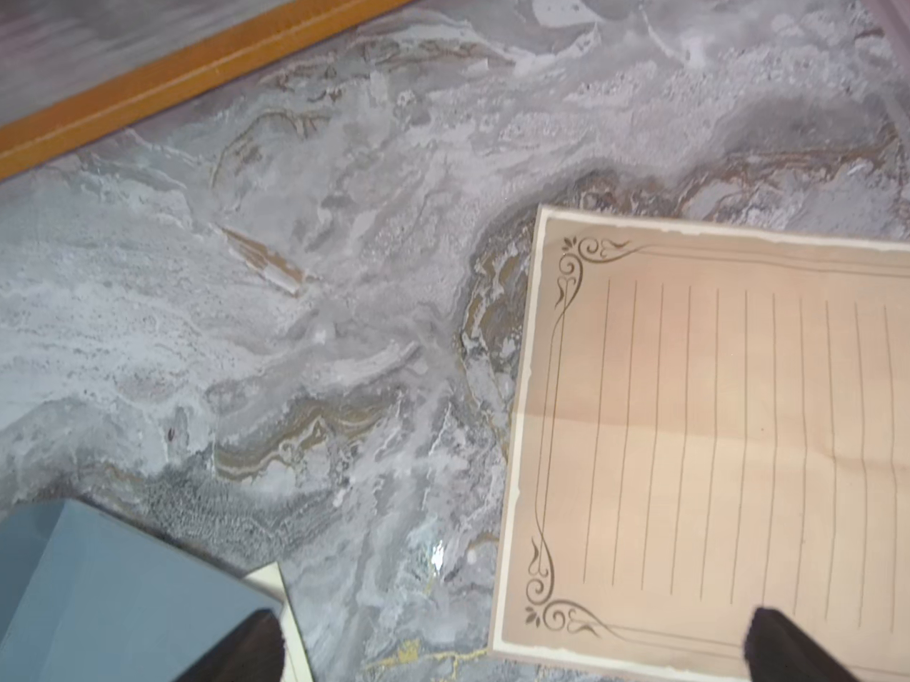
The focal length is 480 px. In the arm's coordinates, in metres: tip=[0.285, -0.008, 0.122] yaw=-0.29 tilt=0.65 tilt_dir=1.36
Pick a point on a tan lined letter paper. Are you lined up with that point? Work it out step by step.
Tan lined letter paper: pixel (826, 463)
Where the gripper would land if lowered straight down: (527, 543)
Offset right in the picture ≈ 0.127 m
Offset up in the picture ≈ 0.033 m
Picture right, in the arm's axes = (cos(yaw), sin(yaw)) = (cos(-0.29), sin(-0.29)) = (0.958, -0.286)
Picture up, in the arm's axes = (-sin(yaw), cos(yaw)) = (0.286, 0.958)
Move = offset right * picture right + offset up * picture up = 0.127 * (0.958, -0.286) + 0.033 * (0.286, 0.958) = (0.131, -0.005) m
Goal = tip + move = (0.285, -0.008) + (0.131, -0.005) = (0.416, -0.013) m
Distance to move = sqrt(0.131^2 + (-0.005)^2) = 0.131 m
Lined up (within 0.02 m)? 0.131 >= 0.02, so no
